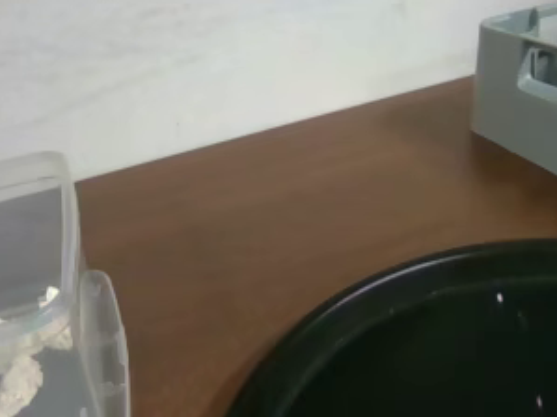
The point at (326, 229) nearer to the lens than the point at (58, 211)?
no
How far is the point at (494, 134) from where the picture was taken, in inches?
22.3 in
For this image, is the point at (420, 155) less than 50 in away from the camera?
yes
